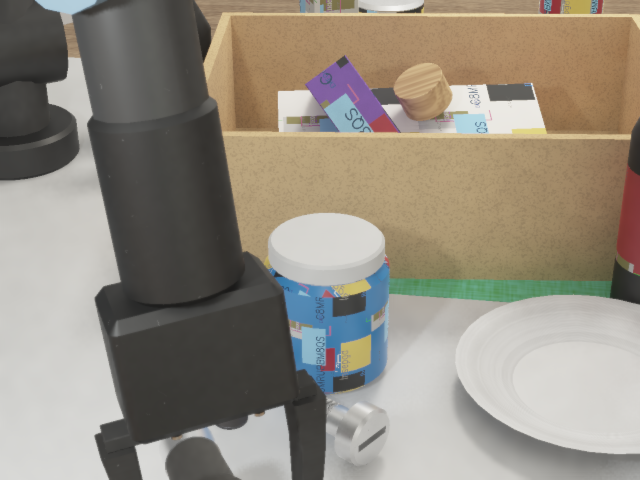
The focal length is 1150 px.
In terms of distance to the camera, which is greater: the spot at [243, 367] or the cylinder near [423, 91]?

the cylinder near [423, 91]

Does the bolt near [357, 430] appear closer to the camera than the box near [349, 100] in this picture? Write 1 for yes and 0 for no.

1

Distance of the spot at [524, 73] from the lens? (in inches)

approximately 44.0 inches

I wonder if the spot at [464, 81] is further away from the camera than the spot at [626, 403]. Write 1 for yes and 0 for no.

1

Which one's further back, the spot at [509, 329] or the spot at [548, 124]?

the spot at [548, 124]

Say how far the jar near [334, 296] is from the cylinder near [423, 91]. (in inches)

approximately 11.6 inches

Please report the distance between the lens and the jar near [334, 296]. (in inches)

approximately 28.5 inches

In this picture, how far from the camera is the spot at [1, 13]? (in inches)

approximately 39.7 inches

